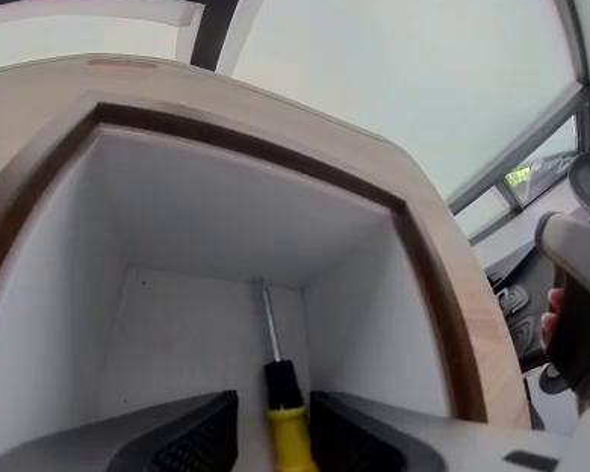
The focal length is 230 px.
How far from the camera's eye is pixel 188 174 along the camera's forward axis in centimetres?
6.8

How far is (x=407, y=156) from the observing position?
58.3cm

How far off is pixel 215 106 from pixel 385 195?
28.0cm

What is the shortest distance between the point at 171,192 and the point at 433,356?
101 mm

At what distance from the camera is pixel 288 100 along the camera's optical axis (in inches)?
16.10

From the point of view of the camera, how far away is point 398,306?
8.0 centimetres

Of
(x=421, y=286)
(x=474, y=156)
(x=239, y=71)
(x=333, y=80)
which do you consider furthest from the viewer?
(x=474, y=156)

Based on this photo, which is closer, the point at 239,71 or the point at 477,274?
the point at 477,274

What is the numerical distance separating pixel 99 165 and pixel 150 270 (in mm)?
70

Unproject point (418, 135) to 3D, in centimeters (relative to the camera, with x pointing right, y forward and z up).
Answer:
(58.8, 103.4, 49.7)

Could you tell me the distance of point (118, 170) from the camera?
0.060 m

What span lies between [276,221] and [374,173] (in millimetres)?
333

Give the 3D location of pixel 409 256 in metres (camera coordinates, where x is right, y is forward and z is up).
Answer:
(0.043, 0.082, -0.007)

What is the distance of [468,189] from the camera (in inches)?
54.78

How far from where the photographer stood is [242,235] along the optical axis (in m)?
0.098

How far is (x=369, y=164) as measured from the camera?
395 mm

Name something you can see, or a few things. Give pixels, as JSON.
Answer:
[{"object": "box", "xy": [183, 221]}]

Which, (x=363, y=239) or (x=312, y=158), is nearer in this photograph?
(x=312, y=158)
